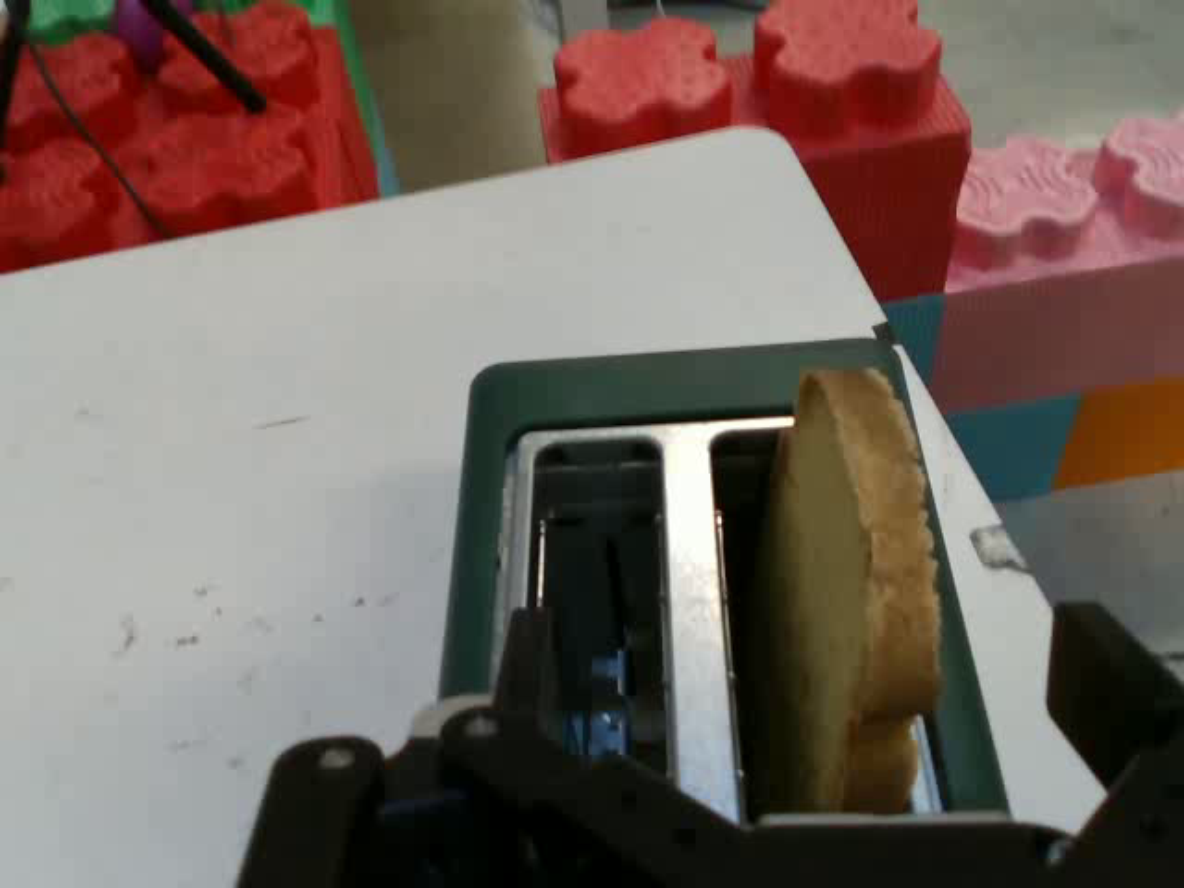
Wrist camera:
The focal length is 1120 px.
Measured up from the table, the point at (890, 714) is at 19 cm.
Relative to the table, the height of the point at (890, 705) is 19 cm.
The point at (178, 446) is 0 cm above the table.
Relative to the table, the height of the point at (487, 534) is 15 cm.
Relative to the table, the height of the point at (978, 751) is 16 cm.
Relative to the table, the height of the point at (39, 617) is 0 cm.
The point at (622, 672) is 7 cm above the table.
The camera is 39 cm above the table.
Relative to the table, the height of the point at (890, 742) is 18 cm.
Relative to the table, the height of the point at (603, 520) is 13 cm.
